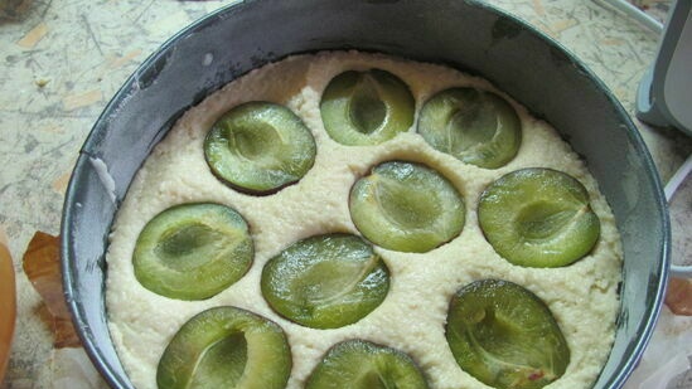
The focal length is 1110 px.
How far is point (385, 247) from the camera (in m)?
0.44
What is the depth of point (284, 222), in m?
0.44
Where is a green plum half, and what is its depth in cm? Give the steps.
Position in the image: (325, 281)
Edge pixels: (261, 287), (388, 275)
Span in pixels = sqrt((388 - 261)**2 + (287 - 275)**2) = 128 px
Physical span ~ 4.9 cm
Distance from the camera = focal length * physical span / span in pixels = 1110 * 4.9 / 128 = 42.5 cm
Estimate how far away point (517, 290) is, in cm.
42.4
